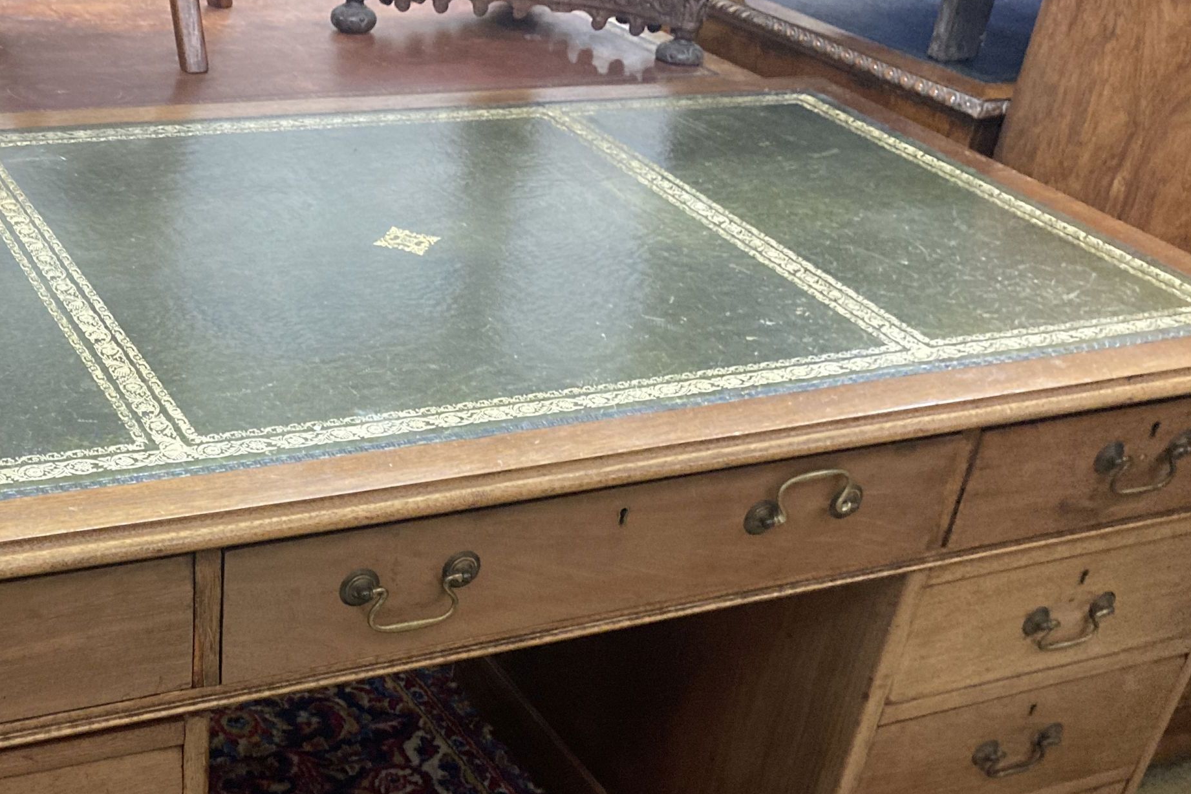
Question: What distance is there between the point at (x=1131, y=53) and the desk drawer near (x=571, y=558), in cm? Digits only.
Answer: 98.4

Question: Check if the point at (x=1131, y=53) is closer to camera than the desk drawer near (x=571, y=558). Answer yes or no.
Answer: no

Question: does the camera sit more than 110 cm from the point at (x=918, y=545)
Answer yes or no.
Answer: yes

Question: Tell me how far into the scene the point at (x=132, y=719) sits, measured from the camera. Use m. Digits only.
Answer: 1.673

